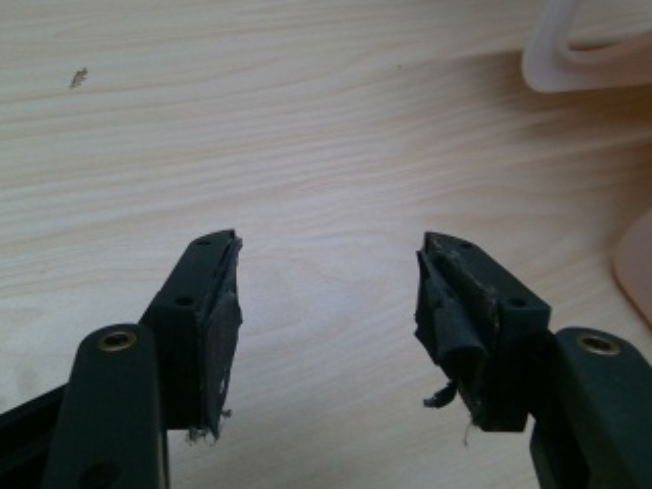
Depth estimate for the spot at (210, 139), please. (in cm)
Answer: 19.5 cm
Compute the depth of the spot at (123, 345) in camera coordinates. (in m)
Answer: 0.068 m
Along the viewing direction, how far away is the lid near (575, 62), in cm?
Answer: 20.9 cm
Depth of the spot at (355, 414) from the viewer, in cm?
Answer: 14.0 cm
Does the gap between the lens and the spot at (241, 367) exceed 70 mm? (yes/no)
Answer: yes
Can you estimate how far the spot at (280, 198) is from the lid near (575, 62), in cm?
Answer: 15.0 cm
